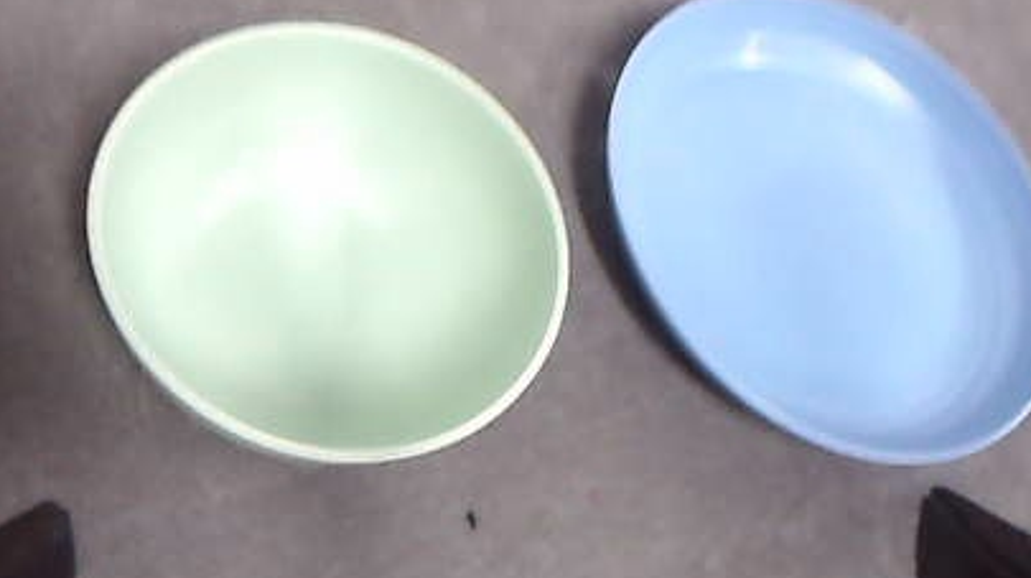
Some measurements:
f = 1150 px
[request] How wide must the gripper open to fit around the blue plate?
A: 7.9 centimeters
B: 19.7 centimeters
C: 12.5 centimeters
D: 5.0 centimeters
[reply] B
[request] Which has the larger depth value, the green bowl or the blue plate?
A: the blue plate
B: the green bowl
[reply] A
